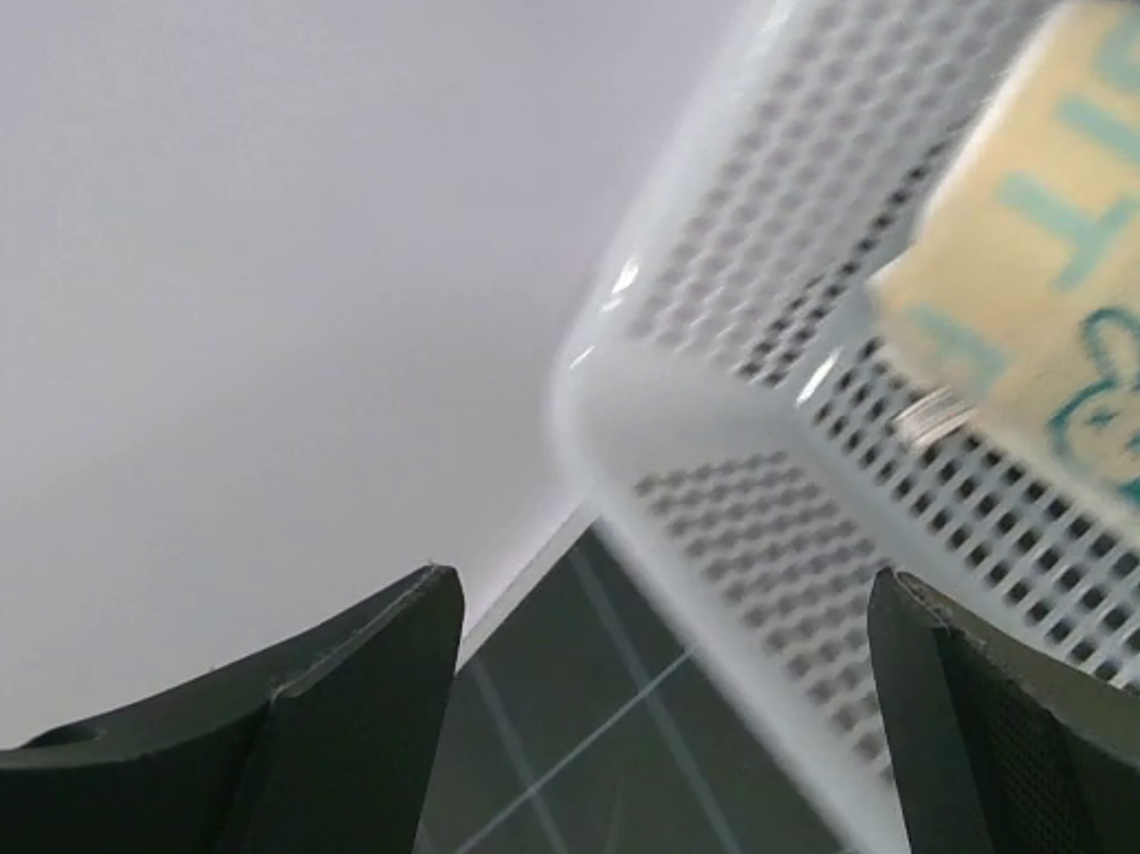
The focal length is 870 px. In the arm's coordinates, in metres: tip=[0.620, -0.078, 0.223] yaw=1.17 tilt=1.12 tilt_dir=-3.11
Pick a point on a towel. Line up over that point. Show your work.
Towel: pixel (1136, 276)
Where the gripper would land: (1032, 575)
Gap right in the picture ≈ 0.040 m
Gap up in the picture ≈ 0.093 m
Picture right, in the arm's axes = (cos(yaw), sin(yaw)) = (cos(1.17), sin(1.17)) = (0.390, 0.921)
Picture up, in the arm's axes = (-sin(yaw), cos(yaw)) = (-0.921, 0.390)
Move = gap right × picture right + gap up × picture up = 0.040 × (0.390, 0.921) + 0.093 × (-0.921, 0.390) = (-0.070, 0.073) m
Goal = tip + move = (0.620, -0.078) + (-0.070, 0.073) = (0.550, -0.005) m
Length of the move = √((-0.070)² + 0.073²) = 0.101 m
Lined up to begin with (within 0.02 m)? 0.101 ≥ 0.02, so no
